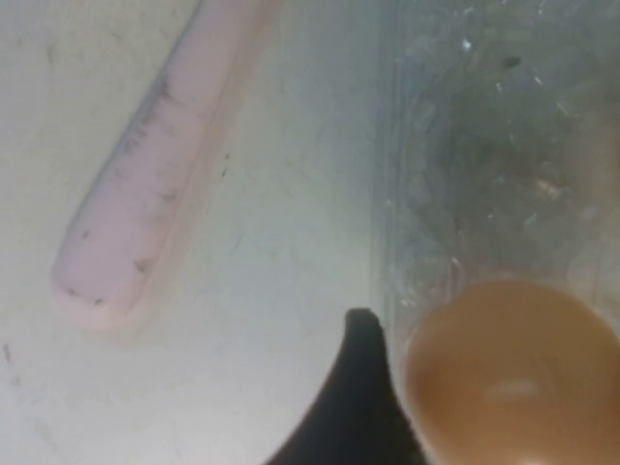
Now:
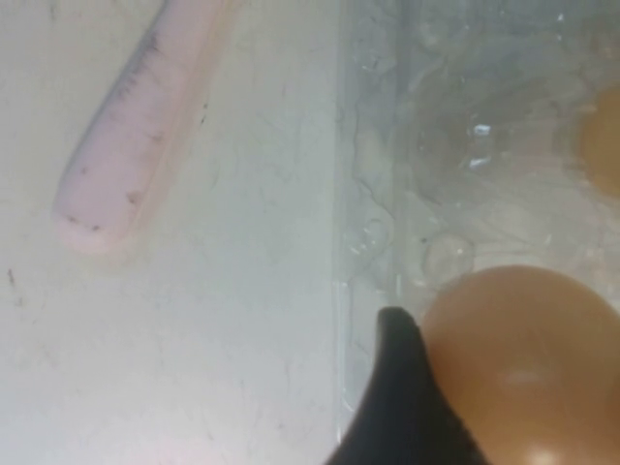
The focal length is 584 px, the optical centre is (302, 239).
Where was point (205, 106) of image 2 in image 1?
[226, 157]
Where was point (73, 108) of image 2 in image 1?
[75, 162]
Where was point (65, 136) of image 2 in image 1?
[66, 194]
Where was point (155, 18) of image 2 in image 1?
[168, 59]
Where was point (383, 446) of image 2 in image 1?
on the gripper
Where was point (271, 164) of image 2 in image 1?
[303, 223]
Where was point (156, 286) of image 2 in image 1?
[170, 364]
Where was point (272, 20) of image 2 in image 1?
[304, 57]
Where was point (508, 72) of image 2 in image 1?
[593, 113]
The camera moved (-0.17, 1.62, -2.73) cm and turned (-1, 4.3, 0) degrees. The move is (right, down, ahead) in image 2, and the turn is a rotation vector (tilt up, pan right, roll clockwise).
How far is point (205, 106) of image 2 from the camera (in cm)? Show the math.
In image 1: (226, 157)
Lens distortion: small
Without the rotation = (226, 157) rotated by (1, -4.3, 0) degrees = (181, 145)
Shift in y = 145 - 106 = 39 px
Pixels from centre = 145 - 239 = -94 px
Depth = (focal length * move down - pixels from centre * move ahead) / shift = (584 * 1.62 - (-94) * (-2.73)) / 39 = (946.08 - 256.62) / 39 = 689.46 / 39 = 17.7 cm
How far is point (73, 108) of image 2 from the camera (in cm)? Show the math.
In image 1: (75, 162)
Lens distortion: small
Without the rotation = (75, 162) rotated by (1, -4.3, 0) degrees = (22, 149)
Shift in x = 22 - 73 = -51 px
Pixels from centre = 22 - 302 = -280 px
Depth = (focal length * move right - pixels from centre * move ahead) / shift = (584 * (-0.17) - (-280) * (-2.73)) / (-51) = (-99.28 - 764.4) / (-51) = -863.68 / (-51) = 16.9 cm
